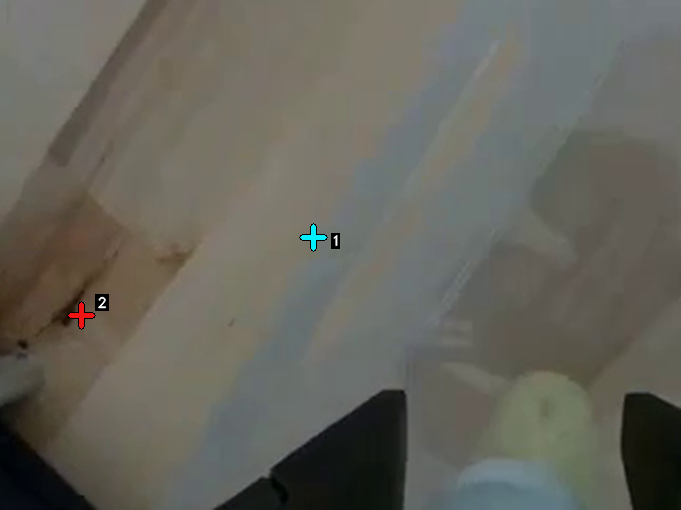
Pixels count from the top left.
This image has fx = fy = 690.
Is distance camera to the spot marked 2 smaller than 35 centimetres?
yes
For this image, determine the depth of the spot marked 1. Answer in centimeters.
The spot marked 1 sits about 17.4 centimetres away.
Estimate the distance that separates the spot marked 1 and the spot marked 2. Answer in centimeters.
Looks like 7.0 centimetres.
